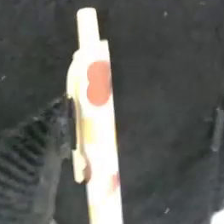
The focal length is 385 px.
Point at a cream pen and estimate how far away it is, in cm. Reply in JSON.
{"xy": [98, 140], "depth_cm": 11.8}
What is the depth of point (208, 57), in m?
0.13
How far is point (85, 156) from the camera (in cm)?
12.1
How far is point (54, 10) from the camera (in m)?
0.12
